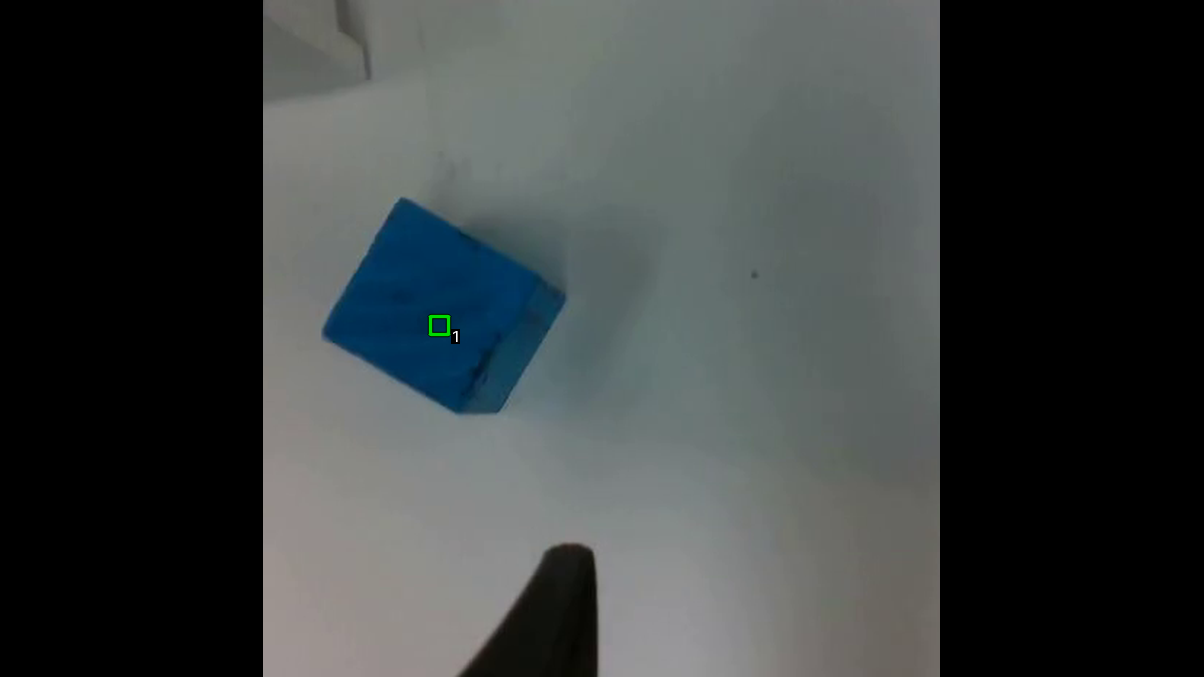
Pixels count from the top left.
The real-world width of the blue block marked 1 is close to 6 centimeters.
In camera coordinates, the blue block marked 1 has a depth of 26 centimeters.
